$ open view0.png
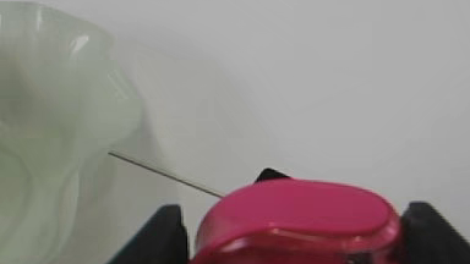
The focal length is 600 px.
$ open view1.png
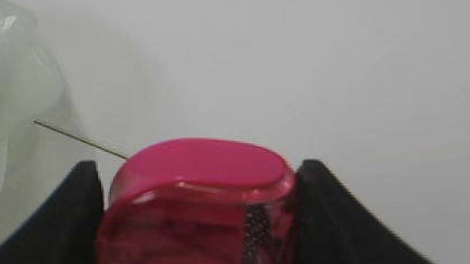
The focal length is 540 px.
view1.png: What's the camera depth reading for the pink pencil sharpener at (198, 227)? approximately 10.1 cm
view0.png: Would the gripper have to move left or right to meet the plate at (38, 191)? left
